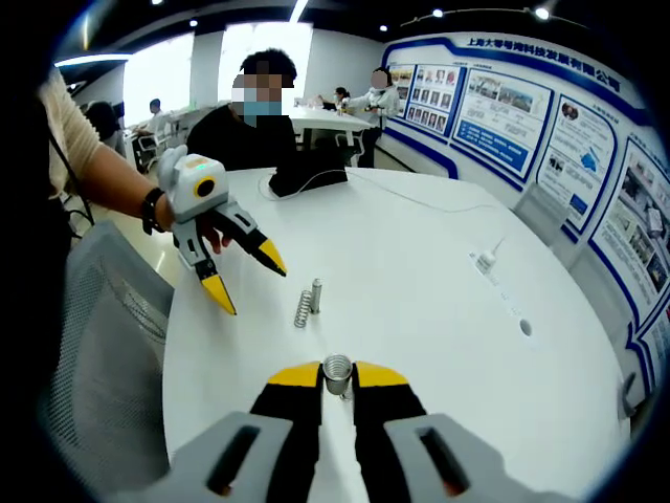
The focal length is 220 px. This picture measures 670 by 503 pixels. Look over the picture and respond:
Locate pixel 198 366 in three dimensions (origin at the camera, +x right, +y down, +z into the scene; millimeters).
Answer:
(-167, 127, 201)

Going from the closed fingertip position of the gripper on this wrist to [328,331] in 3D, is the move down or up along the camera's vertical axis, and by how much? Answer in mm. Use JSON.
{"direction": "down", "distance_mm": 30}

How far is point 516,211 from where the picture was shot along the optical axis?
1.366 metres

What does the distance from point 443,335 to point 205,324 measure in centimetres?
33.2

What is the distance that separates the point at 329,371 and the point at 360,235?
340 mm

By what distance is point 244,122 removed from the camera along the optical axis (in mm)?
560

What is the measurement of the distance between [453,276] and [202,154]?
2.612 ft

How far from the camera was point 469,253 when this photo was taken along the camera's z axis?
45.2 cm

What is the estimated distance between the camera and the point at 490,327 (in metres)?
0.301

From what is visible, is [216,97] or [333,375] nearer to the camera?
[333,375]

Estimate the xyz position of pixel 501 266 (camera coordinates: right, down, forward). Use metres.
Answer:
(0.404, 0.018, 0.437)

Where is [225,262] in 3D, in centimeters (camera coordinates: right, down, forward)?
(-18.6, 0.5, 33.0)

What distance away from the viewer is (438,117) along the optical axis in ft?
7.651

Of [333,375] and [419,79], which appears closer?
[333,375]

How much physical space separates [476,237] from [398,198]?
0.249 m

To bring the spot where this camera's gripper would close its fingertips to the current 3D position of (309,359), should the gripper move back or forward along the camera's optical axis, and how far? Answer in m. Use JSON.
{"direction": "forward", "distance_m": 0.114}

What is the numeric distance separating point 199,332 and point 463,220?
2.231 ft

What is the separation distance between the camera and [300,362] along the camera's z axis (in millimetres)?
235

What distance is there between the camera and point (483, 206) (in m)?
0.709

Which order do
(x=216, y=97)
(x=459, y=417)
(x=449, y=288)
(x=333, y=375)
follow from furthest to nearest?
(x=216, y=97) → (x=449, y=288) → (x=459, y=417) → (x=333, y=375)

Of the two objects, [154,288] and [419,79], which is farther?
[419,79]

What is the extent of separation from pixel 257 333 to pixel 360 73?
4.733m

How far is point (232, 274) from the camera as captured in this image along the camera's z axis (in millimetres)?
315

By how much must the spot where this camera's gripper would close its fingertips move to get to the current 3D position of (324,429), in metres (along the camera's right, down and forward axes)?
(-0.019, 0.114, 0.054)

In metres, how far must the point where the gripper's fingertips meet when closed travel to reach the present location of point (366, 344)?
0.149

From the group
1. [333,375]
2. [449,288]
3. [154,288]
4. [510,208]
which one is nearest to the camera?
[333,375]

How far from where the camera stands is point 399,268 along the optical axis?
37.7cm
